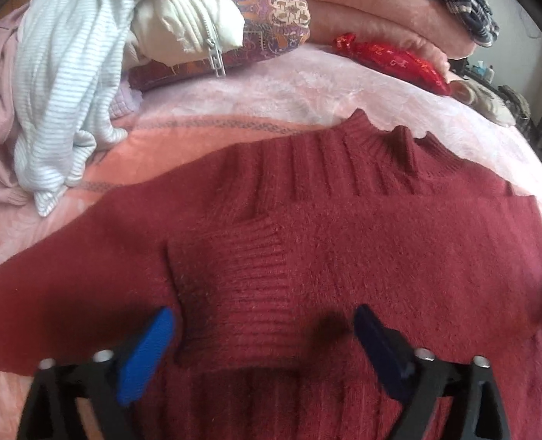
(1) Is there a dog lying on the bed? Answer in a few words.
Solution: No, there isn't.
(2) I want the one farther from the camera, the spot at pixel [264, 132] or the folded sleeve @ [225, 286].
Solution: The farther one is the spot at pixel [264, 132].
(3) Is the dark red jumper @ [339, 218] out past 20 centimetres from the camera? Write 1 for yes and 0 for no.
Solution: 0
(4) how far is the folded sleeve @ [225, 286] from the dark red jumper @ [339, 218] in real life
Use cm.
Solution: Around 8.3 centimetres.
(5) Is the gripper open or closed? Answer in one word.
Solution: Open
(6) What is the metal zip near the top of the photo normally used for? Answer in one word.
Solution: Fastening
